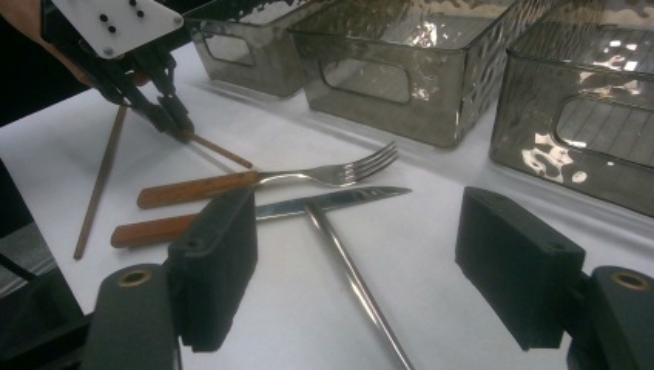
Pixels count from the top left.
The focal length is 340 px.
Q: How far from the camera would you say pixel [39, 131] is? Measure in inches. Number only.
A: 15.7
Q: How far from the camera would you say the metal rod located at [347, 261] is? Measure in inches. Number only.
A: 7.7
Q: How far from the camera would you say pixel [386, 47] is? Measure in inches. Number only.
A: 8.8
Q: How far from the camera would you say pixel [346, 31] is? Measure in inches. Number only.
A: 13.1
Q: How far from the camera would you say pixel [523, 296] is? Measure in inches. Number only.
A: 2.8
